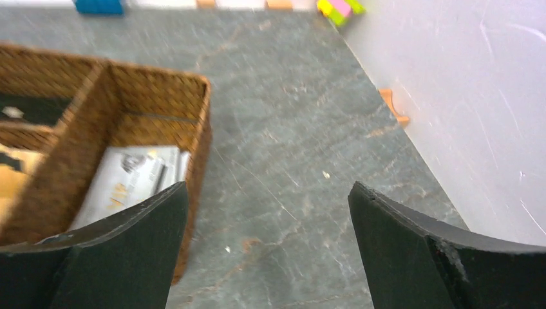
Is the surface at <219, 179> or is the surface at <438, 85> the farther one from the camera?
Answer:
The surface at <438, 85>
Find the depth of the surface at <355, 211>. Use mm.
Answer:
About 140 millimeters
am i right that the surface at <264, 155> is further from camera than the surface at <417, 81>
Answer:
No
